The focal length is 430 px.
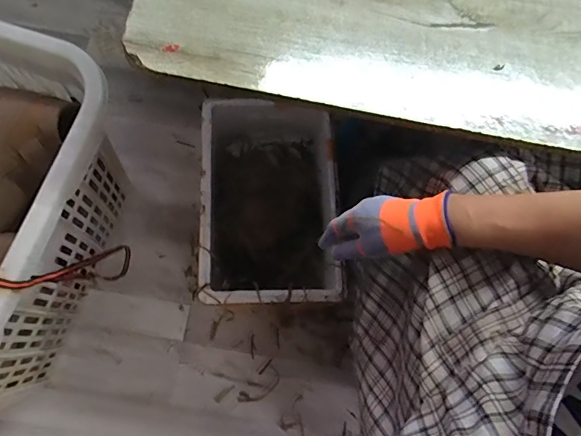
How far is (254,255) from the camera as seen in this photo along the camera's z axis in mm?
847

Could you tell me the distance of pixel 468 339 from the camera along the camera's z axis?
43.1 centimetres

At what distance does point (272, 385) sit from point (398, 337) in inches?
16.71

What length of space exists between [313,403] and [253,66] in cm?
68.9

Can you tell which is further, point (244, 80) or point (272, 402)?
point (272, 402)

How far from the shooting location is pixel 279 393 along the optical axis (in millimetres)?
888

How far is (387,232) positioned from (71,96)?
564mm

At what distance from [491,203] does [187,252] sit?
666 millimetres

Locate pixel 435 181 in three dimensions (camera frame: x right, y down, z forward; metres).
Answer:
(0.172, -0.044, 0.523)

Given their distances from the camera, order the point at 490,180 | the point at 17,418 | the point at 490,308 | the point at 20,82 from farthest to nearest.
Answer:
the point at 17,418 > the point at 20,82 > the point at 490,180 > the point at 490,308

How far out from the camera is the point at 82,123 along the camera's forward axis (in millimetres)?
561

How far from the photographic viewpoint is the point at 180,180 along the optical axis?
39.42 inches

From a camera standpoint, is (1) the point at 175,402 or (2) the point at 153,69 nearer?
(2) the point at 153,69

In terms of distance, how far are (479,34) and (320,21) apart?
189 mm

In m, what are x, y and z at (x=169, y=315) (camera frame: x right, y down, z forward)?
(-0.252, 0.202, 0.897)

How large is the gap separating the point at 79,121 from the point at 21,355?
37.4 centimetres

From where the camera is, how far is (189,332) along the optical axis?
89.5 cm

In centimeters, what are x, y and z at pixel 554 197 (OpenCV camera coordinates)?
(24.4, -2.0, 41.4)

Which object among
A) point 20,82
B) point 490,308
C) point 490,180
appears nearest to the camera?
point 490,308

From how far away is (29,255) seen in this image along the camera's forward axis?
0.515 m

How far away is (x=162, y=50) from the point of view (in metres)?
0.457

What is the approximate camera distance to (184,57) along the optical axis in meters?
0.456

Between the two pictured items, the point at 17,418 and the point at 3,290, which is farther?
the point at 17,418
